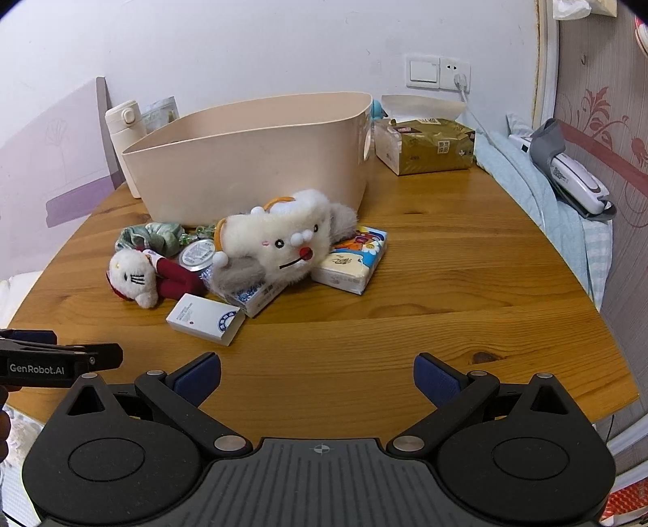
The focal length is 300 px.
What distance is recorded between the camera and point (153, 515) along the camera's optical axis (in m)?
0.033

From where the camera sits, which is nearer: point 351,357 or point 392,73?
point 351,357

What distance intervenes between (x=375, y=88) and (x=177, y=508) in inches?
30.47

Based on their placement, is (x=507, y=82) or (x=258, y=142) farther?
(x=507, y=82)

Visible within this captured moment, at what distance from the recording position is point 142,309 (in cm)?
25.4

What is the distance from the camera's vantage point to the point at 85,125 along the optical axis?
21.34 inches

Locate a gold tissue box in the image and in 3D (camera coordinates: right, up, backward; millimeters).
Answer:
(429, 144), at (148, 193, -364)

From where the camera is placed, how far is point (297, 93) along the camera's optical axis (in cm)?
61.3

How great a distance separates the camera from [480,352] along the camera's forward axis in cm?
19.0

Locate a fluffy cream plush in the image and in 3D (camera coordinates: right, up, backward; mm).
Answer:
(280, 243), at (-29, 30, -213)

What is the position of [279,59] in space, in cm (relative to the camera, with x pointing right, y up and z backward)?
(-9.6, 52.1, -55.2)

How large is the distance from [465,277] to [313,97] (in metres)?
0.317

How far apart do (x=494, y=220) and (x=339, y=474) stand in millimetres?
342

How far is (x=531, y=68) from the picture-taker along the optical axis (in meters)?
0.498

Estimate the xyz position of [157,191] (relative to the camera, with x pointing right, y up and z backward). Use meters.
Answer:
(-0.189, 0.109, -0.302)

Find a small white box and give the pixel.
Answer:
(205, 318)

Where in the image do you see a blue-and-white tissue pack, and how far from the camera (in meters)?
(259, 293), 0.229 meters

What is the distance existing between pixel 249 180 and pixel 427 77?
0.597 metres

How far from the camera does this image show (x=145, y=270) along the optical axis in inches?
9.36

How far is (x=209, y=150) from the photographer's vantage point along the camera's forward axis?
0.246 m

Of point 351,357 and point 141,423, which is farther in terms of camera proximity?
point 351,357
